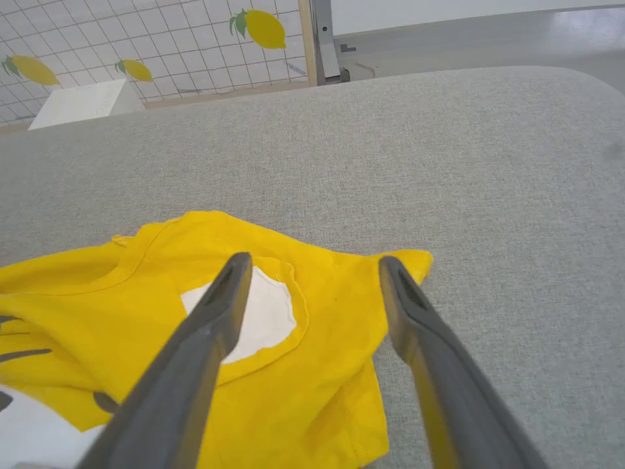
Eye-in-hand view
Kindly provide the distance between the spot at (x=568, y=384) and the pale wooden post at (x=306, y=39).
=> roughly 31.2 inches
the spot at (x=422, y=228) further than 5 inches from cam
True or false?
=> true
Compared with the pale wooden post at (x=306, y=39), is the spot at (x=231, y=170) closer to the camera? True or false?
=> true
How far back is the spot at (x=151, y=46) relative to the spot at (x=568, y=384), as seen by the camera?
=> roughly 21.7 inches
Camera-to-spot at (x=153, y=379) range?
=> roughly 2.5 inches
